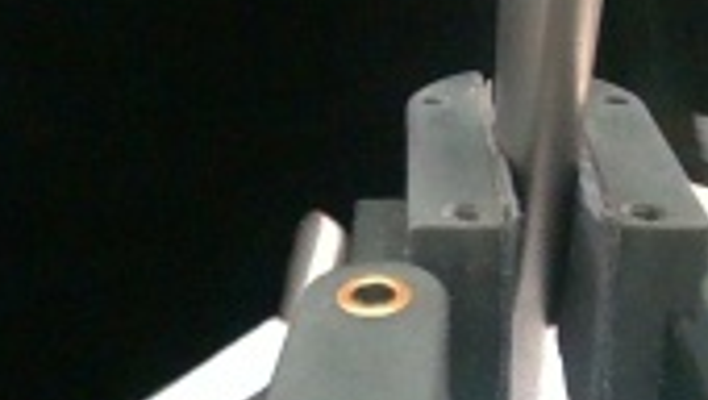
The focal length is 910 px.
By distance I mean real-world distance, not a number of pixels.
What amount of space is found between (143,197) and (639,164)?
3.199 feet

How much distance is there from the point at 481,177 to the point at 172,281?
1007mm

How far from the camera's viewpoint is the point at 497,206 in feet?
0.27

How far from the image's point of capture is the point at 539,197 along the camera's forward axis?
3.46 inches

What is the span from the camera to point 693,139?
164.9 cm

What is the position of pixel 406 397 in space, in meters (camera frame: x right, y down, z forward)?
(0.004, 0.013, 0.062)

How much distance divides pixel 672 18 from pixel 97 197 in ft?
3.43

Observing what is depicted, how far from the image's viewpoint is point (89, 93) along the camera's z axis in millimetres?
963

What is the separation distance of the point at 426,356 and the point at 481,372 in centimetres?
2.0

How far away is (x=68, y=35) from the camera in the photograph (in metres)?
0.94

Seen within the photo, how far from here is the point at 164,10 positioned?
0.99 metres

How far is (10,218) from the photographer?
37.24 inches

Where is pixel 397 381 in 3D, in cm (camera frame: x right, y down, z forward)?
(0.3, 1.2, 6.3)

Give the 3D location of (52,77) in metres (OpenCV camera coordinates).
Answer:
(-0.303, -0.126, 0.937)

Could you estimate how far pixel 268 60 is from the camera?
1084mm

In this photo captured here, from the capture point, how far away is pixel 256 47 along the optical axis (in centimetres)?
107.0
